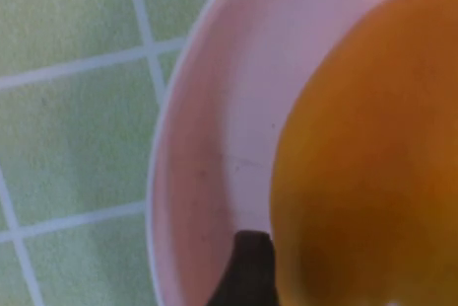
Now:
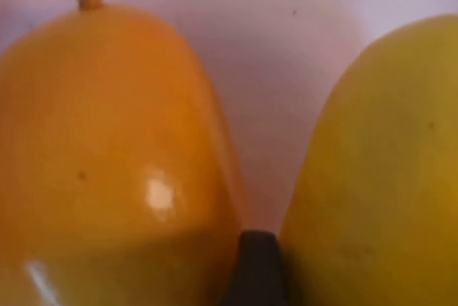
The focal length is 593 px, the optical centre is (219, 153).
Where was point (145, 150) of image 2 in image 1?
out of view
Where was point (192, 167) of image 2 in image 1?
out of view
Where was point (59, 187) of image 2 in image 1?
out of view
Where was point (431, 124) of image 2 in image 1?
out of view
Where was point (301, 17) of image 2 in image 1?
out of view
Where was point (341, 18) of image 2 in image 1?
out of view
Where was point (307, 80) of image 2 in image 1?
out of view
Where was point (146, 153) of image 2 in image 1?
out of view
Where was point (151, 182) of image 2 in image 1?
out of view
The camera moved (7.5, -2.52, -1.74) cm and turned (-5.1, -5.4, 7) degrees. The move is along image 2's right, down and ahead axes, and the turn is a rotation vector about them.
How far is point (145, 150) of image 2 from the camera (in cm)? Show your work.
In image 1: out of view, so can't triangulate
Estimated depth ≈ 10.6 cm
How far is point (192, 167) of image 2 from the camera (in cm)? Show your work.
In image 1: out of view, so can't triangulate
Estimated depth ≈ 11.1 cm
